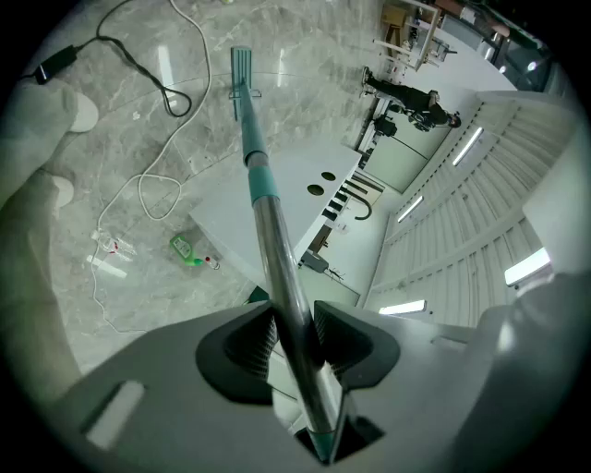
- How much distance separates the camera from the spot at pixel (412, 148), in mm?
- about 3599 mm
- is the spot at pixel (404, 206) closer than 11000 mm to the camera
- yep
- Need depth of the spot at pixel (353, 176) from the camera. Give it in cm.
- about 510.5 cm
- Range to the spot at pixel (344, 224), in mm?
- about 4877 mm
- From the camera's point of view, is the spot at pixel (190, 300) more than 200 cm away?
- nope
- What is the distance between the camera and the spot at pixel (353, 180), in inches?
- about 199.8 in
